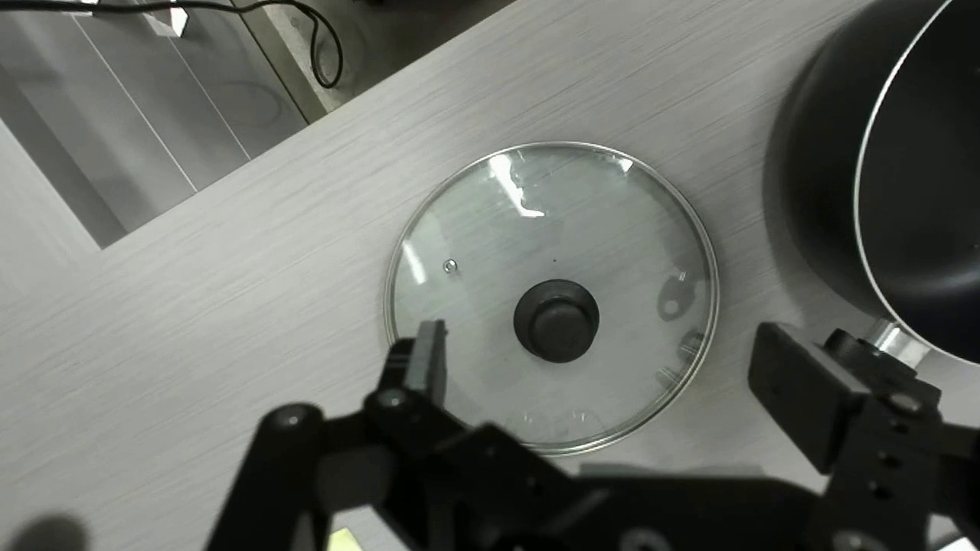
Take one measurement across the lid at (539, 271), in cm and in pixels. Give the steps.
Real size ~ 24.6 cm
Endpoints: (460, 171), (653, 414)
Apparent size = sqrt((653 - 460)**2 + (414 - 171)**2) = 310 px
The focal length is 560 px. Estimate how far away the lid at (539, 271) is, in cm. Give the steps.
Distance = focal length * real size / apparent size = 560 * 24.6 / 310 = 44.4 cm
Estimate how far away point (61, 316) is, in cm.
43.1
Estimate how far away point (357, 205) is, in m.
0.407
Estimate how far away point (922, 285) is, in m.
0.415
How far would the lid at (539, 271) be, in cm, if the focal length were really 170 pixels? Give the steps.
Distance = focal length * real size / apparent size = 170 * 24.6 / 310 = 13.5 cm
